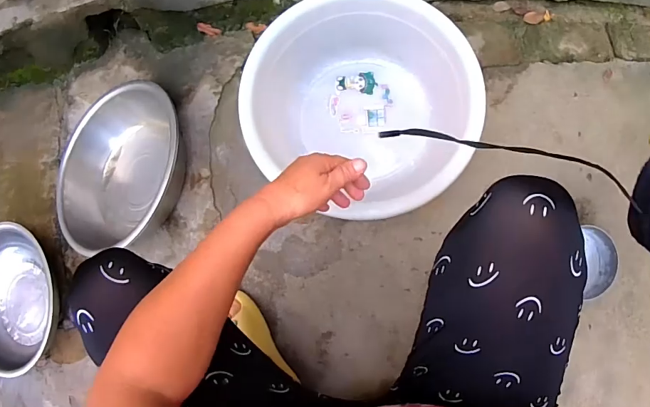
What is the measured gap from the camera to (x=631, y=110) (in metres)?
0.79

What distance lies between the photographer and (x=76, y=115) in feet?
3.19

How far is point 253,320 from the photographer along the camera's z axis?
0.77m

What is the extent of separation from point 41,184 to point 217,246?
88.1cm

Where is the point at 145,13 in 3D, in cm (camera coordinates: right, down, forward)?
(-41.5, -41.1, 86.1)

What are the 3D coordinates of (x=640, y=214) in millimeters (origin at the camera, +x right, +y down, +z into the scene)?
(280, 15, 322)

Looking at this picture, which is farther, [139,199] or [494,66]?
[139,199]

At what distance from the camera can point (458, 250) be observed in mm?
408

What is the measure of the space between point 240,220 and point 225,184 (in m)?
0.47

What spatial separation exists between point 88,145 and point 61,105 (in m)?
0.17

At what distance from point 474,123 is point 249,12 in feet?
1.80

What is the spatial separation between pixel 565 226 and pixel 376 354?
0.54 meters

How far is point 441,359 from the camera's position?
0.43 metres

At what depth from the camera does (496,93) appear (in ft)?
2.71

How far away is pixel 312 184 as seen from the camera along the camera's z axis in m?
0.44

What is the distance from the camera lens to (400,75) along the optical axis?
83.0cm

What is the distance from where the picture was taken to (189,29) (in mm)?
914

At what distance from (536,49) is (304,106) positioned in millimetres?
516

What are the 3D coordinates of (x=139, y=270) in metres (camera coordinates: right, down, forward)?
(-0.196, 0.071, 0.430)
